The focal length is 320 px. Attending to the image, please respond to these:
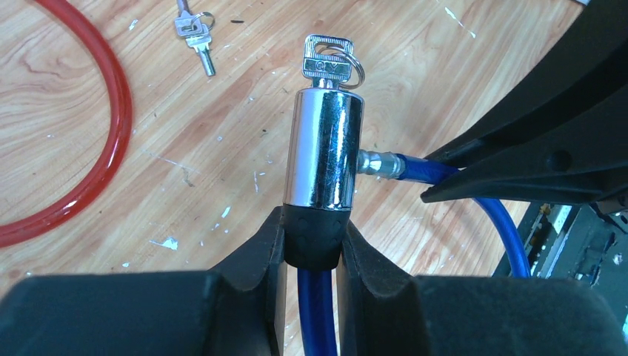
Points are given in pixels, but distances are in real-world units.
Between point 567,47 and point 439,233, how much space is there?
19.1cm

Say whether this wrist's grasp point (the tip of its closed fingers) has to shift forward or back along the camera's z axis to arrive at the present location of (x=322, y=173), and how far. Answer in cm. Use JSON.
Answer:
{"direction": "back", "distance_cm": 4.6}

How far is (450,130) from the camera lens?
29.6 cm

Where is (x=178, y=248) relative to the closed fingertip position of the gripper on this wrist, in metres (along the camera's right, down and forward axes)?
(-0.095, 0.027, 0.065)

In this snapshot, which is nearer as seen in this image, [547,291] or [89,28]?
[547,291]

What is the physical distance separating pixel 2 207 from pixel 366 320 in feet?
0.783

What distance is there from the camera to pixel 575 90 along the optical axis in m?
0.106

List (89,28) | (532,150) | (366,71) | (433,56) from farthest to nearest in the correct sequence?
1. (433,56)
2. (366,71)
3. (89,28)
4. (532,150)

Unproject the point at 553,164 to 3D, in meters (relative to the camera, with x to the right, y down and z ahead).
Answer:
(0.085, -0.006, 0.115)

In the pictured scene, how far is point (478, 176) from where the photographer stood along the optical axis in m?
0.146

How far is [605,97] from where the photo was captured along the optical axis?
4.11 inches

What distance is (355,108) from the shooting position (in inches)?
4.27

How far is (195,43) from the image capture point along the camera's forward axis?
0.238 m

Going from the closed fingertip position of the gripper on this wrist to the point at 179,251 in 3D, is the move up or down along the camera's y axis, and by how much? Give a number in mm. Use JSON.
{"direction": "down", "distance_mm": 28}

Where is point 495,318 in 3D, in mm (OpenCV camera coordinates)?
(18, 14, 33)

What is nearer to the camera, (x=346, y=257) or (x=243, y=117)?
(x=346, y=257)

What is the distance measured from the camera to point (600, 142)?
0.320ft

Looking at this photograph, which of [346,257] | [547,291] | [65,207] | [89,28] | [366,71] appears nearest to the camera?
[547,291]

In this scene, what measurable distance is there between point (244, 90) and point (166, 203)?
10.1cm

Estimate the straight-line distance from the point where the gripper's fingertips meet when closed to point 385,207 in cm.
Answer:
12.7

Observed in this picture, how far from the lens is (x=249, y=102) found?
24.5 centimetres

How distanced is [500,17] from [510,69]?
60 mm

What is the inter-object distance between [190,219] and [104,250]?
5.5 centimetres

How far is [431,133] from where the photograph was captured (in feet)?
0.948

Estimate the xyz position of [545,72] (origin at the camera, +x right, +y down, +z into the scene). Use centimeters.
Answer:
(8.2, -4.0, 11.5)

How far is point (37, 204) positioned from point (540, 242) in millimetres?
409

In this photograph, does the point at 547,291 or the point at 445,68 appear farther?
the point at 445,68
